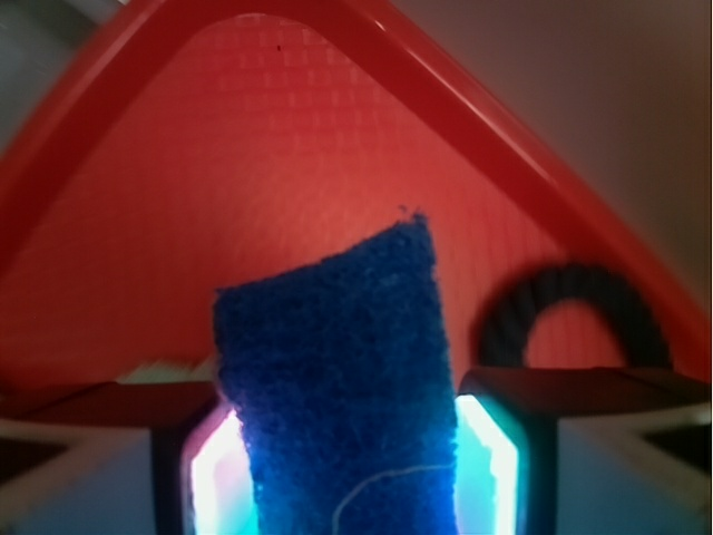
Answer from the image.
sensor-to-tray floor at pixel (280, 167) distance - 5.3 inches
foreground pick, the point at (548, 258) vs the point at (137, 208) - The point at (137, 208)
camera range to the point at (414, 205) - 5.5 inches
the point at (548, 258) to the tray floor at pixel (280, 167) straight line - 4.5 inches
